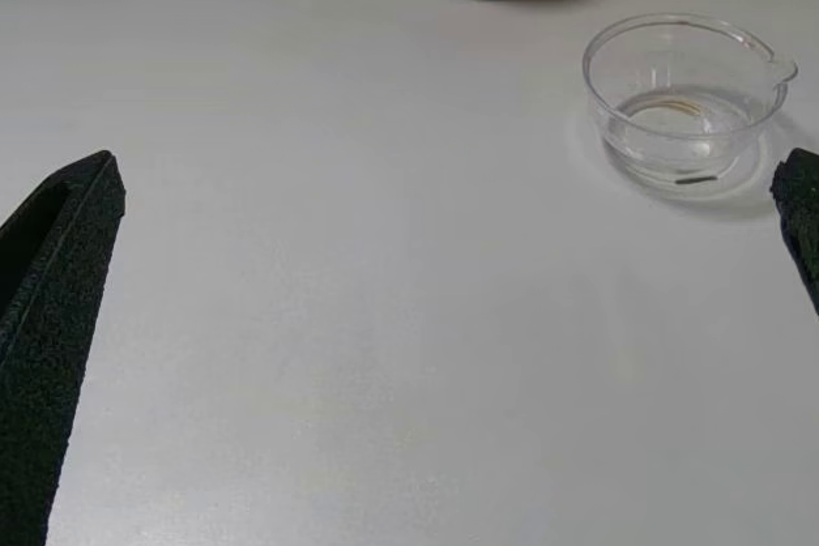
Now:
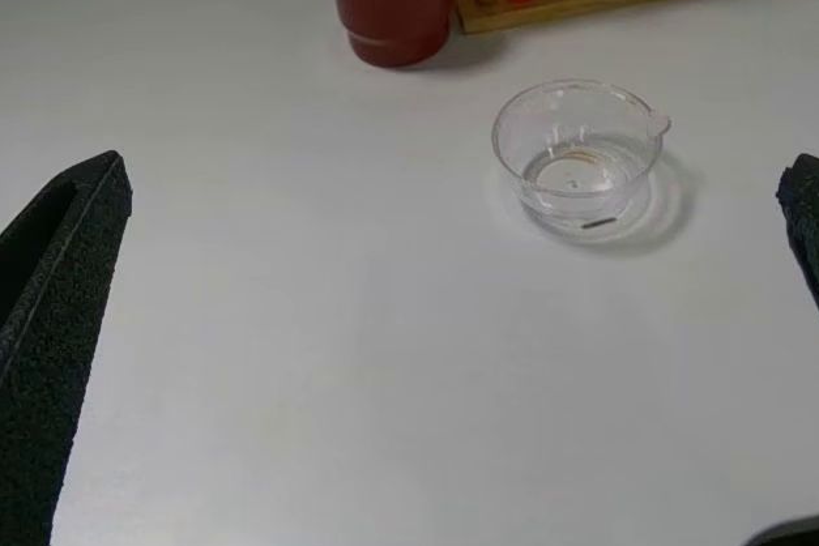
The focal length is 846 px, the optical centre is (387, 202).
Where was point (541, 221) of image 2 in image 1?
[627, 170]
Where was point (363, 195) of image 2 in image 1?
[423, 121]
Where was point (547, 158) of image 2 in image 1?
[641, 103]
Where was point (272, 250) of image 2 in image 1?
[311, 168]
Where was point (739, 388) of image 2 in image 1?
out of view
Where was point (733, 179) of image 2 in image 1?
out of view
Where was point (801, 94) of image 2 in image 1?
out of view
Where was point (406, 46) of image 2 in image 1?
out of view
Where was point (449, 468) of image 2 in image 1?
[497, 435]
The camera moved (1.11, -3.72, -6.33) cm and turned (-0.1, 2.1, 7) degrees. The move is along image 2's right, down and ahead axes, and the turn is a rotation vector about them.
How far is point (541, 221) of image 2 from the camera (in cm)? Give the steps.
Same point in image 1: (627, 170)
Lens distortion: small
Corrected for the turn = (627, 170) rotated by (0.1, -2.1, -7) degrees = (588, 142)
Disparity in y = 142 - 221 = -79 px
Pixels from centre = 142 - 202 = -60 px
Depth = (focal length * move down - pixels from centre * move ahead) / disparity = (846 * (-3.72) - (-60) * (-6.33)) / (-79) = (-3147.12 - 379.8) / (-79) = -3526.92 / (-79) = 44.6 cm
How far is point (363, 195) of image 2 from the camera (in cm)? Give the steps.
Same point in image 1: (423, 121)
Lens distortion: small
Corrected for the turn = (423, 121) rotated by (0.1, -2.1, -7) degrees = (382, 118)
Disparity in y = 118 - 195 = -77 px
Pixels from centre = 118 - 202 = -84 px
Depth = (focal length * move down - pixels from centre * move ahead) / disparity = (846 * (-3.72) - (-84) * (-6.33)) / (-77) = (-3147.12 - 531.72) / (-77) = -3678.84 / (-77) = 47.8 cm
